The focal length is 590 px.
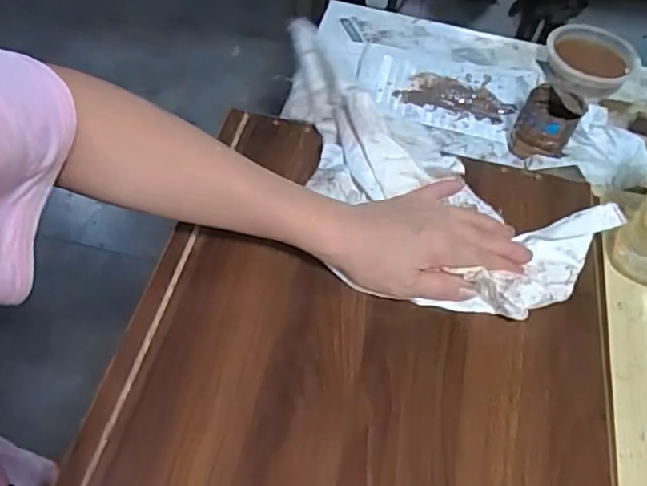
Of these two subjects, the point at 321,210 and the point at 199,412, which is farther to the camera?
the point at 321,210

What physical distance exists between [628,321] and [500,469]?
0.918 ft

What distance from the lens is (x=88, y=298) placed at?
61.37 inches

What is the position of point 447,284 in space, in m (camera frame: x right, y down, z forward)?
(0.096, 0.032, 0.456)

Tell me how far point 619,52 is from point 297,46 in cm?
51.7

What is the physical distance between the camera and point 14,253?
1.193 ft

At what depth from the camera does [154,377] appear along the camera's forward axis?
0.406 metres

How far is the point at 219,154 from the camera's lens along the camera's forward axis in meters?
0.427

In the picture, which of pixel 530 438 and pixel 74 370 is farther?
pixel 74 370

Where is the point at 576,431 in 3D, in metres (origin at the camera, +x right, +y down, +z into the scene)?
(0.177, 0.131, 0.410)

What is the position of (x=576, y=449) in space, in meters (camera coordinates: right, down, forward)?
(0.174, 0.142, 0.403)

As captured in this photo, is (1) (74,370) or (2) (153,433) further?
(1) (74,370)

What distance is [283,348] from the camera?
1.411ft

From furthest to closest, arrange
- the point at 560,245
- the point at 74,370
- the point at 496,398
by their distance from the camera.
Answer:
1. the point at 74,370
2. the point at 560,245
3. the point at 496,398

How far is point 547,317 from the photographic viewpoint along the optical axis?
45.6 cm

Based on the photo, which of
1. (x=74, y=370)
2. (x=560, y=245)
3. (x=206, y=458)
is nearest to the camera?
(x=206, y=458)

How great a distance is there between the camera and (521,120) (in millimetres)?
721

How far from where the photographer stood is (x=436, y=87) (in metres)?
0.811

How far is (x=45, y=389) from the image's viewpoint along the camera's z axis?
140.1cm

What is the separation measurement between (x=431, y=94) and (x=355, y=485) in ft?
1.858

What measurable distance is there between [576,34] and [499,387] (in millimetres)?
638

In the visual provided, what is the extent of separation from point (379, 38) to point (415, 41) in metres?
0.053

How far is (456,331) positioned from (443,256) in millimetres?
60
